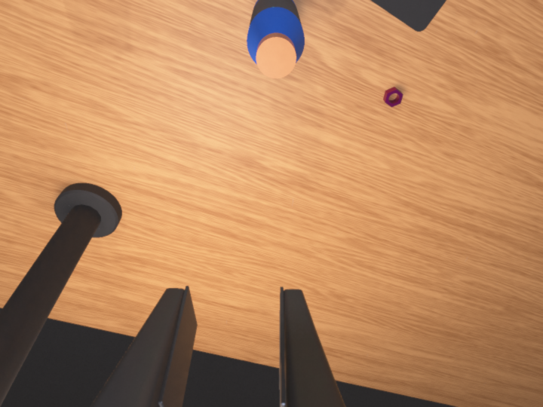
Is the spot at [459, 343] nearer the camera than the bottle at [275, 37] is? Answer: no
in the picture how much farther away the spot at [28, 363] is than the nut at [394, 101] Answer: 1669 millimetres
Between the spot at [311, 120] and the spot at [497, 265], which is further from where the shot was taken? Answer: the spot at [497, 265]
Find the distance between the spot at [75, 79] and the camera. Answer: 437 millimetres
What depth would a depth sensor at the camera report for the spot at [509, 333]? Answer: 746 millimetres
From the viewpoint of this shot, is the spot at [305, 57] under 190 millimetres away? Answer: no
